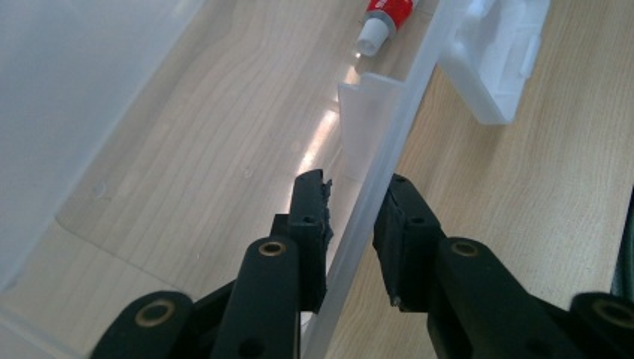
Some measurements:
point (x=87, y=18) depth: 9 in.
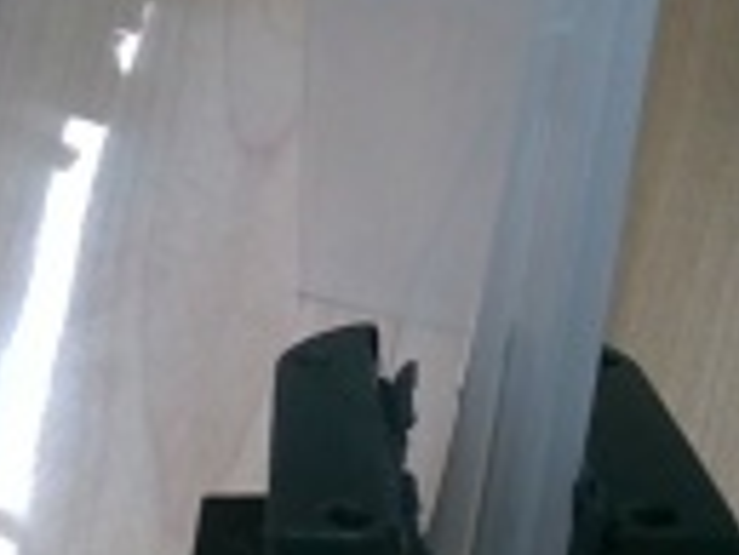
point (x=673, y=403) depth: 7 in.
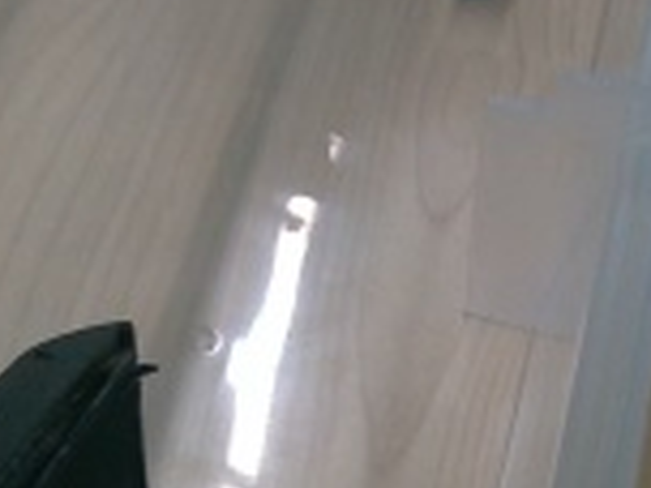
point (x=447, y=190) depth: 8 in.
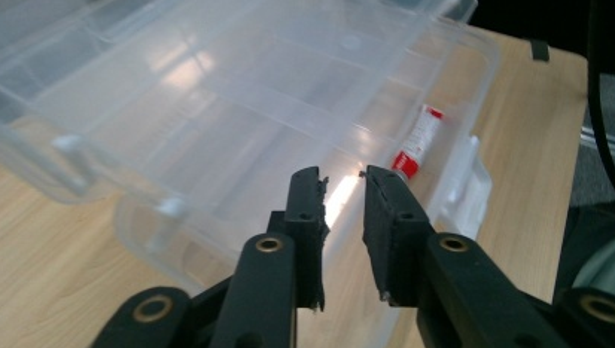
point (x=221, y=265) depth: 12 in.
